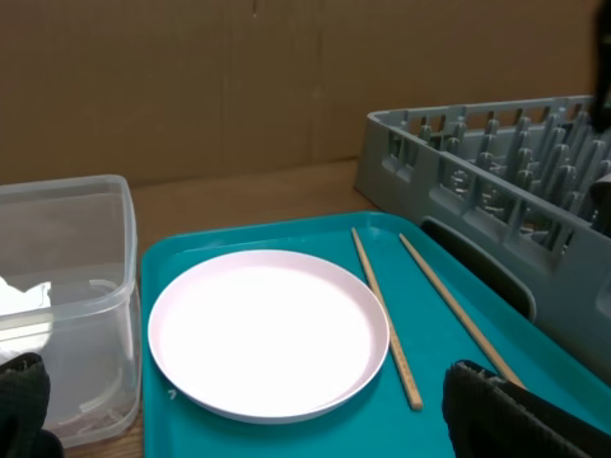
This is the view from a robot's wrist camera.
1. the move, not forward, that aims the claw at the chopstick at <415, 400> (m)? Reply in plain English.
The offset is 0.114 m to the right and 0.154 m down.
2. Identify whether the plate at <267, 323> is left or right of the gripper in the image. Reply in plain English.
Right, that's it.
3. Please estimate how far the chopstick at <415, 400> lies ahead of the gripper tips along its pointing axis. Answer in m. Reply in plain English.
Estimated 0.130 m.
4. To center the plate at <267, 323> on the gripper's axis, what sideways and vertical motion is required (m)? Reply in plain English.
To line the gripper up with the plate at <267, 323> in its own frame, it should move 0.017 m to the right and 0.149 m down.
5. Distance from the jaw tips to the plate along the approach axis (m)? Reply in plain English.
It's 0.204 m.
